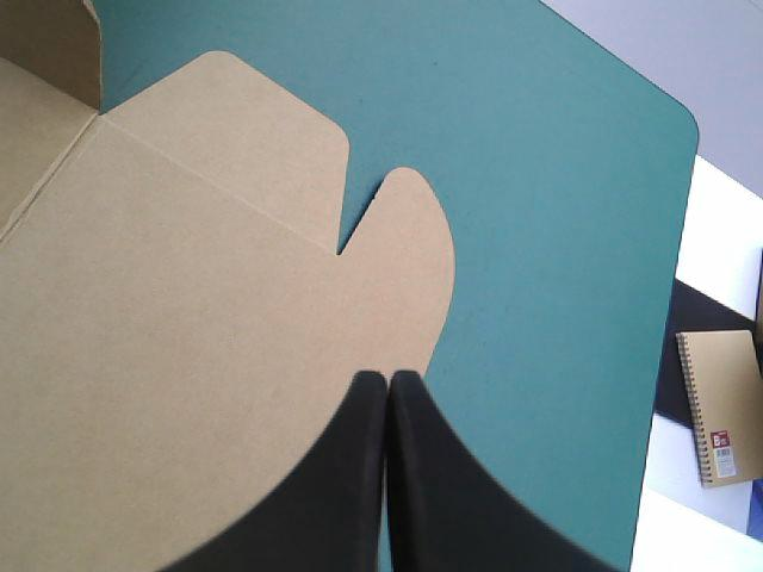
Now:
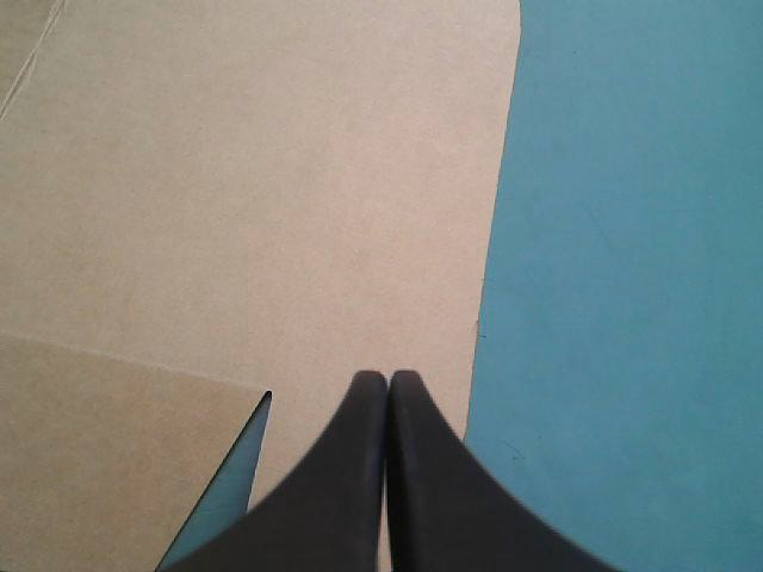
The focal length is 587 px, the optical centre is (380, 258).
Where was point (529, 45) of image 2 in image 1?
[447, 332]
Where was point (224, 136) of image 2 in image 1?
[154, 387]
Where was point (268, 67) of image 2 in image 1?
[215, 316]
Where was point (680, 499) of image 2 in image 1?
out of view
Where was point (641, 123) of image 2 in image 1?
[515, 425]
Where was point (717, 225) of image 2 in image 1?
hidden
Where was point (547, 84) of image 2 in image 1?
[452, 373]
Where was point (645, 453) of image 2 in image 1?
out of view
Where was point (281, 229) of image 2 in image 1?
[185, 497]
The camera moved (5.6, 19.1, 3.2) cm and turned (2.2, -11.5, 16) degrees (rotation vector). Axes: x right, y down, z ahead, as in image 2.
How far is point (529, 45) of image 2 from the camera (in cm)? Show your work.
In image 1: (447, 332)
Lens distortion: small
Without the rotation = (447, 332) rotated by (-2.2, 11.5, -16) degrees = (592, 319)
Shift in y = 319 - 45 = 274 px
Pixels from centre = 319 - 258 = 61 px
Depth = (focal length × move down - pixels from centre × move ahead) / shift = (587 × 19.1 - 61 × 3.2) / 274 = (11211.7 - 195.2) / 274 = 11016.5 / 274 = 40.2 cm
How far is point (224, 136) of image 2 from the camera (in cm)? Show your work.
In image 1: (154, 387)
Lens distortion: small
Without the rotation = (154, 387) rotated by (-2.2, 11.5, -16) degrees = (323, 443)
Shift in y = 443 - 136 = 307 px
Pixels from centre = 443 - 258 = 185 px
Depth = (focal length × move down - pixels from centre × move ahead) / shift = (587 × 19.1 - 185 × 3.2) / 307 = (11211.7 - 592) / 307 = 10619.7 / 307 = 34.6 cm
